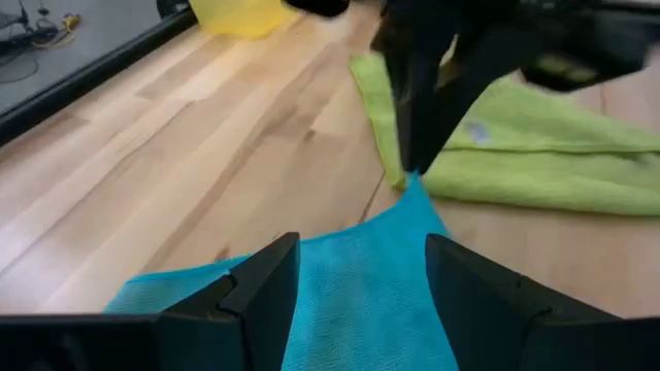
Okay, how far behind the spot at [434, 26] does the turquoise towel at pixel [361, 299] sit?
about 6.3 cm
Okay, how far behind the spot at [255, 249] does the spot at [143, 106] sit?
about 12.6 cm
Okay, how far behind the spot at [402, 114] does the spot at [25, 74] sit?
about 191.8 cm
what is distance of the spot at [141, 309] to the camera
about 21.1 cm
Measure the straight-line distance from the turquoise towel at pixel [361, 299] to the spot at [143, 106].
about 32.1 cm
